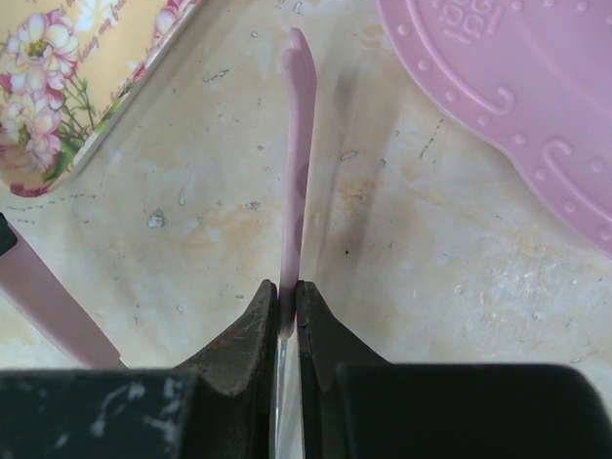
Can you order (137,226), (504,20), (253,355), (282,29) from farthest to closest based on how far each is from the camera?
1. (137,226)
2. (282,29)
3. (504,20)
4. (253,355)

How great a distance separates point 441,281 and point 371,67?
82mm

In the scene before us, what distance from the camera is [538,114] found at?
0.133 meters

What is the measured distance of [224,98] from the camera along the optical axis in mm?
167

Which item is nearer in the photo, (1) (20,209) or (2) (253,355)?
(2) (253,355)

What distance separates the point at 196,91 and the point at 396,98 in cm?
7.9

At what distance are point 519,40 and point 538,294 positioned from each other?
8.6cm

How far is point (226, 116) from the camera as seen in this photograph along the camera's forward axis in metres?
0.168

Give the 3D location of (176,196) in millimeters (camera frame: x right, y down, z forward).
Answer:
(-54, -14, 176)

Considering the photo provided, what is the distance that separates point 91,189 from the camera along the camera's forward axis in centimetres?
18.5

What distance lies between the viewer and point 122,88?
17.4 centimetres

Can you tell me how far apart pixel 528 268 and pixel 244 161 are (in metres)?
0.112

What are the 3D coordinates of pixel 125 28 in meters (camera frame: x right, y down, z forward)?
(-0.074, -0.082, 0.170)

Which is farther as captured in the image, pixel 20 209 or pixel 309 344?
pixel 20 209

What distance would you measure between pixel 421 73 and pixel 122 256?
14.1 centimetres

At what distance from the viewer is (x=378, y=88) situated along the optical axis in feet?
0.504

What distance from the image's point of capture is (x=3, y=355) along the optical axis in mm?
205

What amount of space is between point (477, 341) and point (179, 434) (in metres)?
0.145

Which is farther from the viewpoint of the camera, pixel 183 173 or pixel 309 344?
pixel 183 173

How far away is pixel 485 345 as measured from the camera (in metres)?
0.153

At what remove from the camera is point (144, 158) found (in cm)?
17.8

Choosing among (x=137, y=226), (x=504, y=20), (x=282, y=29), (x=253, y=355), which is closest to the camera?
(x=253, y=355)

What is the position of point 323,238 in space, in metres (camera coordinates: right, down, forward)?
(0.007, 0.004, 0.163)
